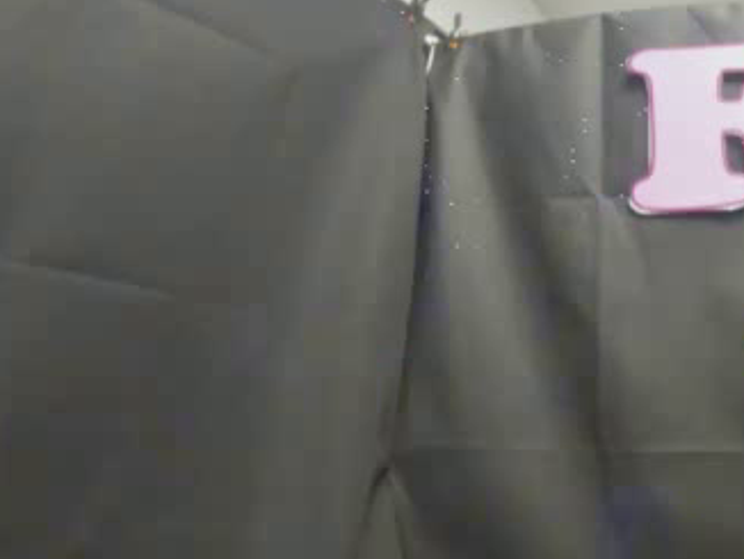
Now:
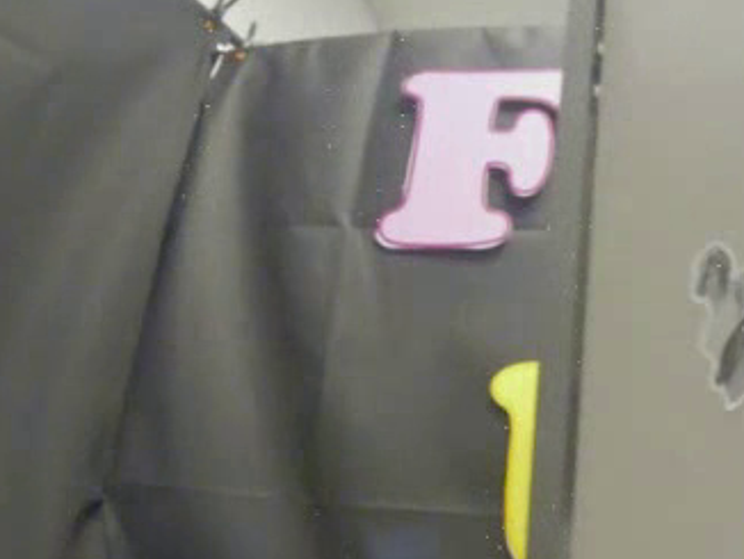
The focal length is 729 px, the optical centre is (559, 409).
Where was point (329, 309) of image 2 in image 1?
[595, 273]
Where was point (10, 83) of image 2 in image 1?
[251, 83]
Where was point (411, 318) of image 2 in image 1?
[674, 276]
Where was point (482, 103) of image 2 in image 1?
[708, 76]
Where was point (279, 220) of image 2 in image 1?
[531, 195]
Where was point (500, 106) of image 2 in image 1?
[725, 77]
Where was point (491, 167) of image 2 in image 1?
[727, 134]
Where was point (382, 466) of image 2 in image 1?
[664, 415]
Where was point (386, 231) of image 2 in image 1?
[638, 198]
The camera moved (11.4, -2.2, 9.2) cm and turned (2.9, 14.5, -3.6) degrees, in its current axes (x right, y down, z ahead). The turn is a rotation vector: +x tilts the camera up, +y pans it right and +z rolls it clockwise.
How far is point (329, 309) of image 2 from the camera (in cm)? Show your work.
In image 1: (595, 273)
Lens distortion: too large to triangulate
Depth ~ 96.8 cm
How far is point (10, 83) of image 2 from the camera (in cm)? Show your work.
In image 1: (251, 83)
Lens distortion: too large to triangulate
Depth ~ 65.1 cm
